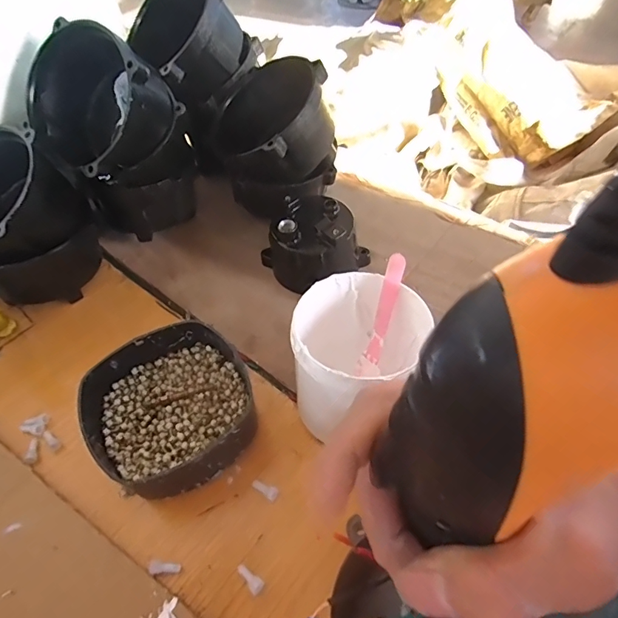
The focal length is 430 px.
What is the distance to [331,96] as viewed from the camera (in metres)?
1.371

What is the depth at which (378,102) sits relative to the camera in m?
1.331

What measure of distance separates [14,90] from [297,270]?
0.348 meters

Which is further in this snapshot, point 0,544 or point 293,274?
point 293,274

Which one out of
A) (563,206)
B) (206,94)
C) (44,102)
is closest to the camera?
(44,102)

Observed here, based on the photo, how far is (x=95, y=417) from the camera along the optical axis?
1.101ft

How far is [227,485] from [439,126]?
49.12 inches

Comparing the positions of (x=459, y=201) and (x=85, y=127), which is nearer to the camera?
(x=85, y=127)

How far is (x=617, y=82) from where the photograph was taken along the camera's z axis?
1581 mm

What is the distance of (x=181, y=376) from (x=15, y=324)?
0.211m

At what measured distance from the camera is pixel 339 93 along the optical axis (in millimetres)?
1358

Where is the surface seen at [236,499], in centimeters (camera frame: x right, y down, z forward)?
(-5.4, 14.2, 31.6)

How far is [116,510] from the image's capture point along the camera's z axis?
0.320m

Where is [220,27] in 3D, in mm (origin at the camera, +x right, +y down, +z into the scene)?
(-91, -291, 441)

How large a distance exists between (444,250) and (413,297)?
0.187 metres

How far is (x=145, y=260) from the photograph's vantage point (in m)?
0.493

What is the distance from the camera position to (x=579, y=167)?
4.029 feet

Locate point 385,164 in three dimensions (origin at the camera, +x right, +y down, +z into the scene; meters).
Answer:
(0.255, -0.479, 1.414)

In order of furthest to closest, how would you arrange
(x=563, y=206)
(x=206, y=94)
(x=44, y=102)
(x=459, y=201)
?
1. (x=459, y=201)
2. (x=563, y=206)
3. (x=206, y=94)
4. (x=44, y=102)

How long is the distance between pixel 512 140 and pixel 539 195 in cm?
27.0

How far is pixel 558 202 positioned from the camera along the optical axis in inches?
44.78

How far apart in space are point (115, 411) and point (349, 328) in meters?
0.199
